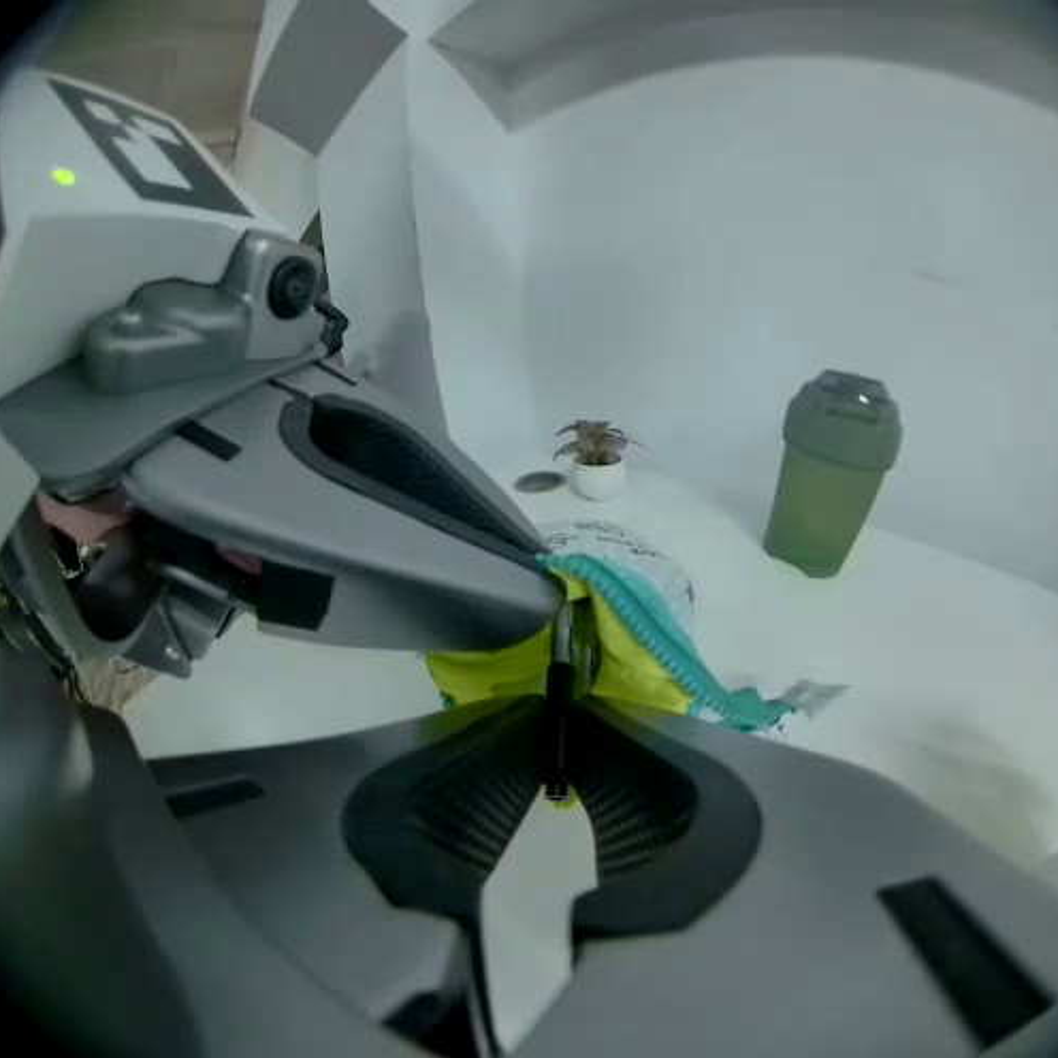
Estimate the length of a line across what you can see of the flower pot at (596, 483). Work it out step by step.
True span ≈ 5.6 cm
Opposite edges: (572, 482), (623, 477)
Apparent span = √((623 - 572)² + (482 - 477)²) = 51 px
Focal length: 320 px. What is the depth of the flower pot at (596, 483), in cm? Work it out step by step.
Depth = focal length · true span / apparent span = 320 · 5.6 / 51 = 35.1 cm
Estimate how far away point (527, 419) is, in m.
0.572
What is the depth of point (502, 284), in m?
0.432
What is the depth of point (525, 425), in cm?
57.4
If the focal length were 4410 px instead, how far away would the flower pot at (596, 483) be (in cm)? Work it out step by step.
Depth = focal length · true span / apparent span = 4410 · 5.6 / 51 = 484.2 cm
